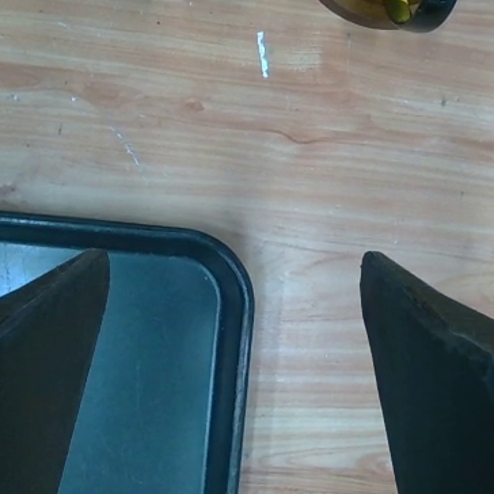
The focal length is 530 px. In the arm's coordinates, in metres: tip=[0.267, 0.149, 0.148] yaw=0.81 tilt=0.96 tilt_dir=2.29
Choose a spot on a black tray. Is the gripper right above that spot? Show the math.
Black tray: pixel (155, 451)
Going straight down, the gripper lands at: (214, 255)
Gap right in the image ≈ -0.029 m
Gap up in the image ≈ -0.101 m
Image right, in the arm's axes = (cos(yaw), sin(yaw)) = (cos(0.81), sin(0.81)) = (0.689, 0.724)
Image up, in the arm's axes = (-sin(yaw), cos(yaw)) = (-0.724, 0.689)
Move = gap right × image right + gap up × image up = -0.029 × (0.689, 0.724) + (-0.101) × (-0.724, 0.689) = (0.053, -0.091) m
Goal = tip + move = (0.267, 0.149) + (0.053, -0.091) = (0.320, 0.058) m
Length of the move = √(0.053² + (-0.091)²) = 0.105 m
Lined up (within 0.02 m)? 0.105 ≥ 0.02, so no
